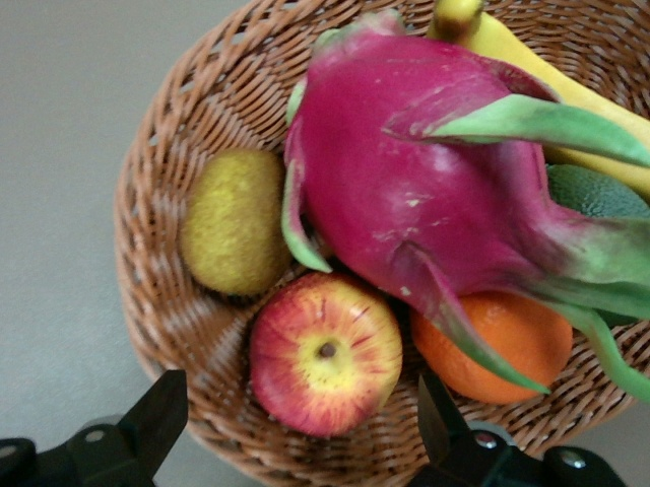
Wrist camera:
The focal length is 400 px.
1. On the image's horizontal axis, does the yellow banana at <461, 22> fall left or right of the apple at <326, 339>?
a: left
b: right
b
2. In this photo, which way must the yellow banana at <461, 22> travel vertically to reach the apple at <326, 339>: up or down?
a: down
b: up
a
